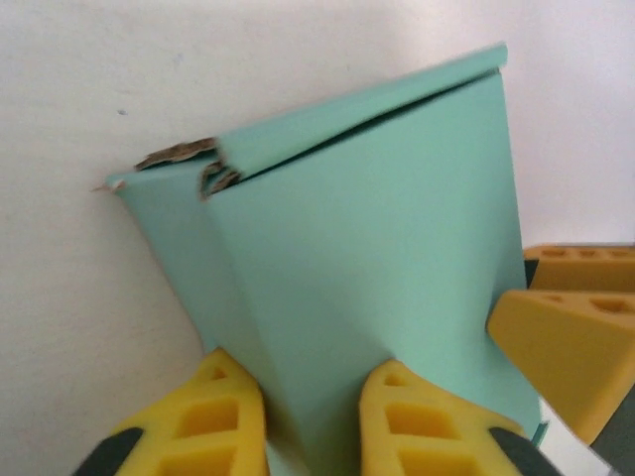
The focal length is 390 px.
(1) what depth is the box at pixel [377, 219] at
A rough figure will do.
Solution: Roughly 8 centimeters.
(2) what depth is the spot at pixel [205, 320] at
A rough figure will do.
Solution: Roughly 8 centimeters.
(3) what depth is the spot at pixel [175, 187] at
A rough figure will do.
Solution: Roughly 6 centimeters.
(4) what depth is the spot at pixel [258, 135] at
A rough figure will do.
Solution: Roughly 6 centimeters.
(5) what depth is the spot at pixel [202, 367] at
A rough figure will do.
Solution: Roughly 8 centimeters.
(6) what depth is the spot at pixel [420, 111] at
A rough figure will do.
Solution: Roughly 8 centimeters.
